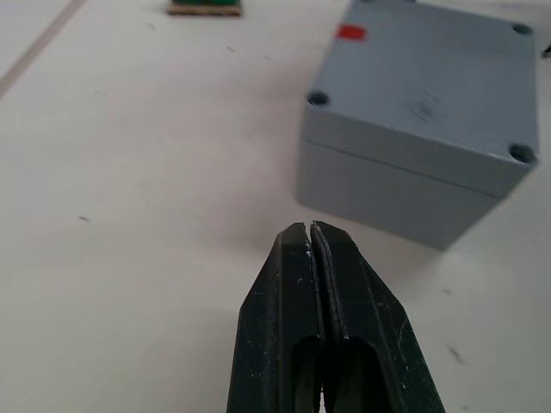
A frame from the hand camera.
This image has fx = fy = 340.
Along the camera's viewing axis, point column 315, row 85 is 11.8 cm out.
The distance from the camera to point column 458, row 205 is 12.2 cm.
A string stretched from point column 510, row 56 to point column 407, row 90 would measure 4.9 cm.
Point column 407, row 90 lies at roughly 11.6 cm from the camera.
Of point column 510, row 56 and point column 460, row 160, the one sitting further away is point column 510, row 56.
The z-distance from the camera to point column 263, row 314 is 6.2 cm.
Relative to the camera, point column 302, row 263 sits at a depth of 7.1 cm.
